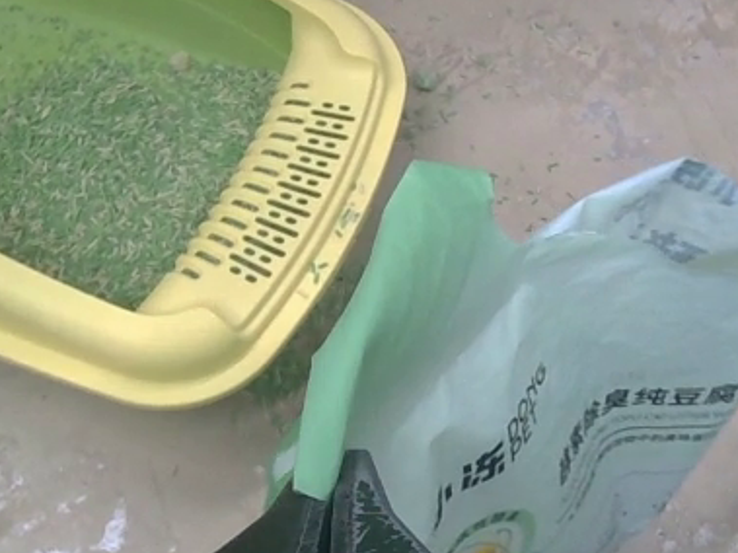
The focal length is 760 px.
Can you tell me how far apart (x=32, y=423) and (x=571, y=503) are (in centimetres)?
32.6

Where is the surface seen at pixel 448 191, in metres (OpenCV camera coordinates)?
(0.019, -0.019, 0.178)

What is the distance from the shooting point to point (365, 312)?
0.14m

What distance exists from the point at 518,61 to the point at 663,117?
0.11m

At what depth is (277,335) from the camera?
0.38 m

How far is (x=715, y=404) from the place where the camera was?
0.852 feet

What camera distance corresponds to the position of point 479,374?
0.19 metres

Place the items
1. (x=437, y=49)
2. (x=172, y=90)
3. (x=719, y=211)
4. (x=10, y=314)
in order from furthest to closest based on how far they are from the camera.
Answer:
(x=437, y=49), (x=172, y=90), (x=10, y=314), (x=719, y=211)

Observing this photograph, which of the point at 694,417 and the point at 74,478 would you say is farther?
the point at 74,478

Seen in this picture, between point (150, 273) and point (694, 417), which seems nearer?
point (694, 417)

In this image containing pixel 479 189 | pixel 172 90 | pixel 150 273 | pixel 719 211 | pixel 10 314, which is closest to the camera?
pixel 479 189

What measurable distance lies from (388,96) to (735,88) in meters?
0.30

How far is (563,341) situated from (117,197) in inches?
13.90

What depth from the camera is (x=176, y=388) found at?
36.5cm

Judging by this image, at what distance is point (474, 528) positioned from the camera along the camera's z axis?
208mm

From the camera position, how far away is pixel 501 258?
0.643 feet

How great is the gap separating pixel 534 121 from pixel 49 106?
335mm

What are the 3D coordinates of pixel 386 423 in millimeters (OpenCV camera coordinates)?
(4, 33, 166)

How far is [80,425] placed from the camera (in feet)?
1.44

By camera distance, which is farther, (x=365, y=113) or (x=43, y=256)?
(x=43, y=256)

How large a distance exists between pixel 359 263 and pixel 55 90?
24.0 cm

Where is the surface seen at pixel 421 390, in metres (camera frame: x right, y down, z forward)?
(0.012, 0.027, 0.178)

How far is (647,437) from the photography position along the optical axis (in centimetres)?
25.8
